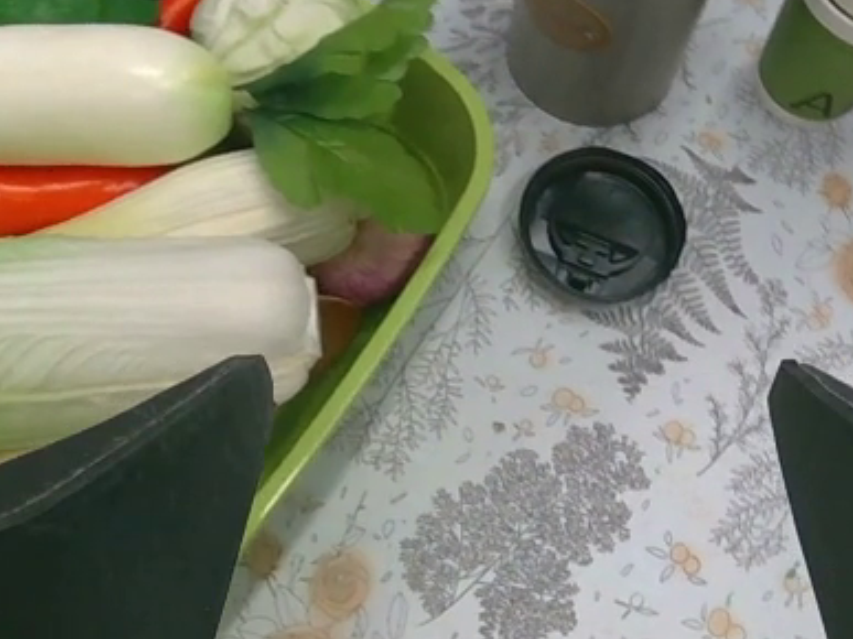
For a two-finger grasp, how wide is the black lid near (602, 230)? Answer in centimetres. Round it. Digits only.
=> 9
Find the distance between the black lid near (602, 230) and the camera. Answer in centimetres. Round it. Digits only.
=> 48
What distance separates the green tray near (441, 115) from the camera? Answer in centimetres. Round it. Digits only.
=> 43
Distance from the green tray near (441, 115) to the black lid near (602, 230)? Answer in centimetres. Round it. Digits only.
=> 11
